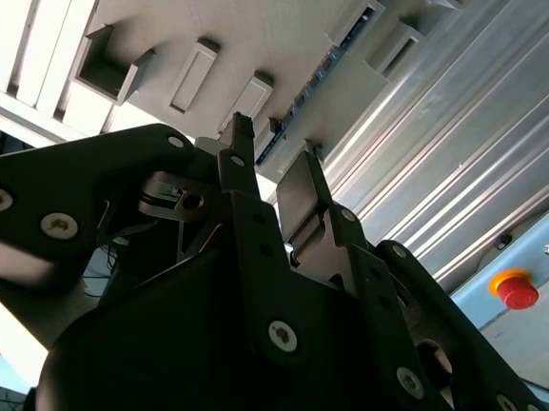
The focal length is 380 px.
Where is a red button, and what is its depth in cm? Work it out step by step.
Location: (517, 290)
Opposite edges: (505, 304), (528, 282)
Size in the image = sqrt((528 - 505)^2 + (304 - 282)^2) = 32 px
Physical size ≈ 2.8 cm
Distance = focal length * physical size / size in the image = 380 * 2.8 / 32 = 33.2 cm
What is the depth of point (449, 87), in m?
0.29
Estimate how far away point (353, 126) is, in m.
0.31
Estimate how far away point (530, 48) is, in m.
0.27
